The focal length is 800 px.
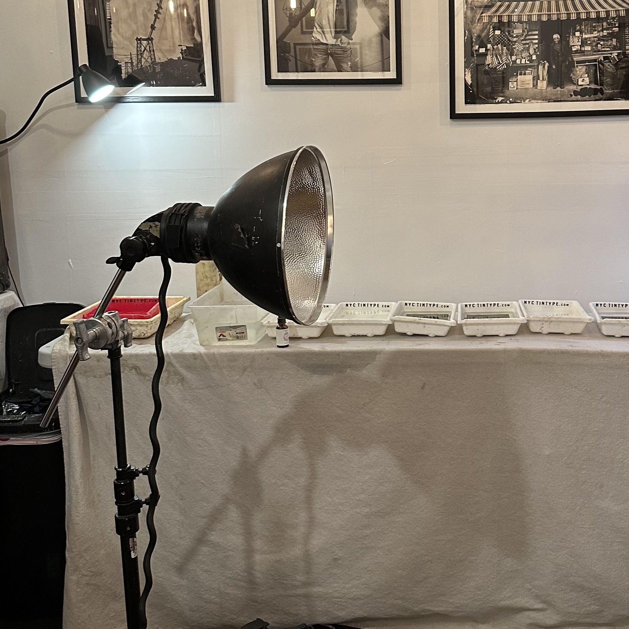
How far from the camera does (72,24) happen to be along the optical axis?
310cm

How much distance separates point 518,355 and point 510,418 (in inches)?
7.5

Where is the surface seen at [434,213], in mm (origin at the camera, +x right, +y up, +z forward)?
(462, 389, 3001)

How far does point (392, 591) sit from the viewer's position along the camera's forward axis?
253 centimetres

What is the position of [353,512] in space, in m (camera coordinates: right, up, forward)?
(0.13, -0.59, 2.49)

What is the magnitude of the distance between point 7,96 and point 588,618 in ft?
9.17

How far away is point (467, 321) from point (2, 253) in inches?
73.6

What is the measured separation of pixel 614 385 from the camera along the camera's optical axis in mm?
2268

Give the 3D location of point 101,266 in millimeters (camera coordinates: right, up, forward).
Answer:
(-821, 199, 3292)

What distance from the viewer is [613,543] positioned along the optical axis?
2.36 m

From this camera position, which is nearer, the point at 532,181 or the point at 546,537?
the point at 546,537

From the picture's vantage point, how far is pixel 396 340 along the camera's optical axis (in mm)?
2441

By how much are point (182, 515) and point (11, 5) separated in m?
2.03

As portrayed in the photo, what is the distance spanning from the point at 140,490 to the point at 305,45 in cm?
163

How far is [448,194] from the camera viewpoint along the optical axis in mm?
2968

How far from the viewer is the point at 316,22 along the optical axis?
2.90 meters

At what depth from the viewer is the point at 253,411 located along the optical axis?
247 cm

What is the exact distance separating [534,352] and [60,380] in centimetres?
127

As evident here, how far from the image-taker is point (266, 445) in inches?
97.9

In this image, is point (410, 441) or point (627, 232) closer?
point (410, 441)
